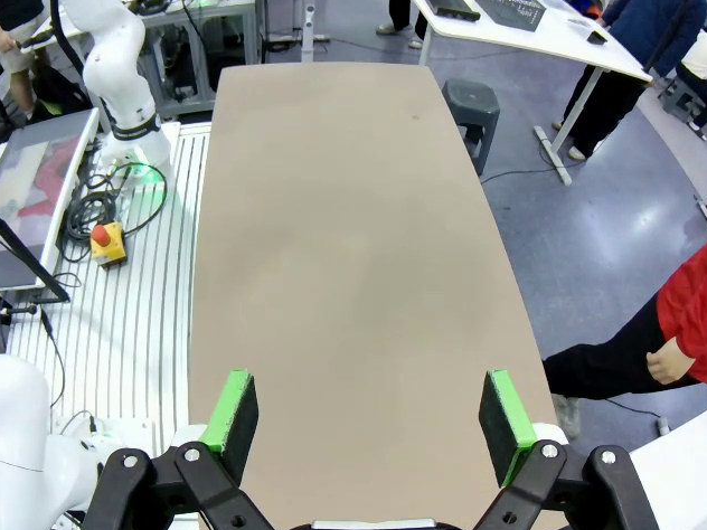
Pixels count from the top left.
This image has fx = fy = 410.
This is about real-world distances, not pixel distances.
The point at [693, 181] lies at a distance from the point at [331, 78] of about 3.245 metres.
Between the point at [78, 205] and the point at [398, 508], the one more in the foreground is the point at [398, 508].
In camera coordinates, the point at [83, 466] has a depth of 0.423 metres.
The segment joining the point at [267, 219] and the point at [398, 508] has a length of 0.555 metres.
